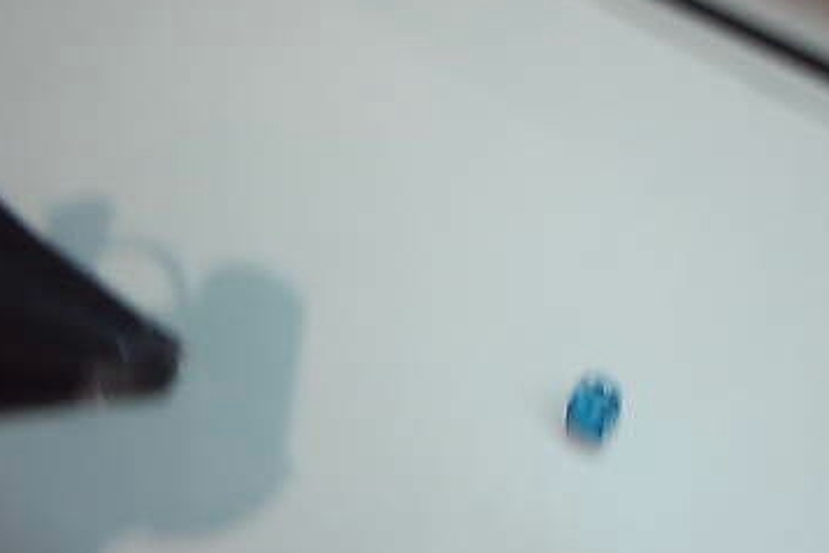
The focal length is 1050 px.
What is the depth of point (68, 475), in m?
0.277
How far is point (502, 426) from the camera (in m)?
0.288
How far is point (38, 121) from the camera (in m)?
0.370
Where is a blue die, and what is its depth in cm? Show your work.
Position in the image: (593, 414)
Edge pixels: (583, 439), (604, 376)
Span in the image = √((604 − 583)² + (439 − 376)²) = 66 px
Actual span ≈ 1.8 cm
Depth = focal length × actual span ÷ span in the image = 1050 × 1.8 ÷ 66 = 28.6 cm
